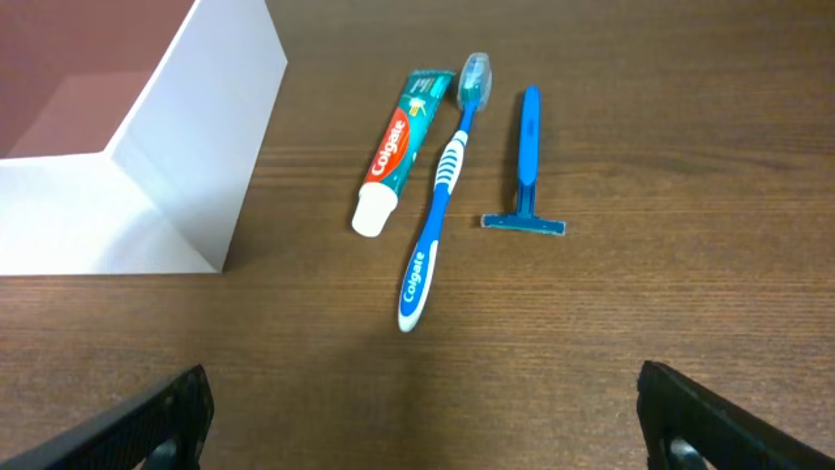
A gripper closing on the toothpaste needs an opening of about 2 cm.
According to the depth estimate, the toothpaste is 29 cm from the camera.
